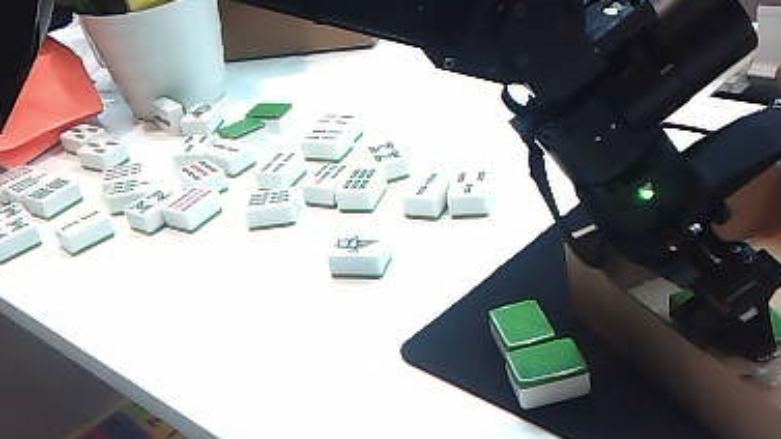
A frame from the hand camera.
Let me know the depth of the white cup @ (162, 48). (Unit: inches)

40.9 in

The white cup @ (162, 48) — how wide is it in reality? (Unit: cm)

13.0 cm

